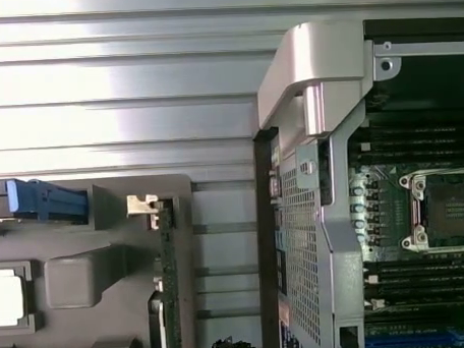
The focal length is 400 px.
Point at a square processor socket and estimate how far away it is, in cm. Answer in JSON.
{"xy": [456, 211], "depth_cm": 35.9}
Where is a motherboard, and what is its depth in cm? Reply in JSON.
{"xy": [445, 183], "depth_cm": 35.8}
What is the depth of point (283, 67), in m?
0.224
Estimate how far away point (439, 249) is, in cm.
36.0
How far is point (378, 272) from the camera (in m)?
0.354
